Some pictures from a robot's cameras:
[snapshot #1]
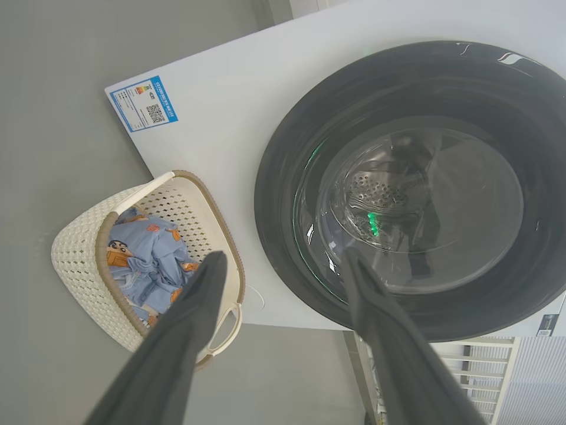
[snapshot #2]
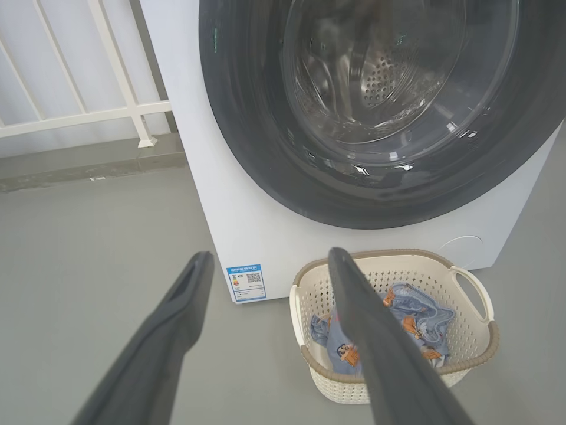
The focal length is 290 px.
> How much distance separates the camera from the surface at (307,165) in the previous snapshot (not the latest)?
Approximately 397 mm.
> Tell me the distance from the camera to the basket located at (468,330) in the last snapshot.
Approximately 455 mm.
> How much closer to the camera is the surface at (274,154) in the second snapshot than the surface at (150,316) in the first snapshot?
60 mm.
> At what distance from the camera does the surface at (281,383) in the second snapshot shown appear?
Approximately 494 mm.
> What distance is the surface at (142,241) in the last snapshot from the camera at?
Approximately 804 mm.
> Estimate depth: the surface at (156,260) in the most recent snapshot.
Approximately 741 mm.
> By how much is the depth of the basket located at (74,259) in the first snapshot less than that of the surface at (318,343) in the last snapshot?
167 mm.
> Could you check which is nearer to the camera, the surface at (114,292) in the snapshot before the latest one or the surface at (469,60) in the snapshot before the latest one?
The surface at (469,60) in the snapshot before the latest one.
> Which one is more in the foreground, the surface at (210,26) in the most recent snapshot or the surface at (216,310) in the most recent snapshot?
The surface at (210,26) in the most recent snapshot.
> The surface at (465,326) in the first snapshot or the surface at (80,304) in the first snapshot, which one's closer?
The surface at (80,304) in the first snapshot.
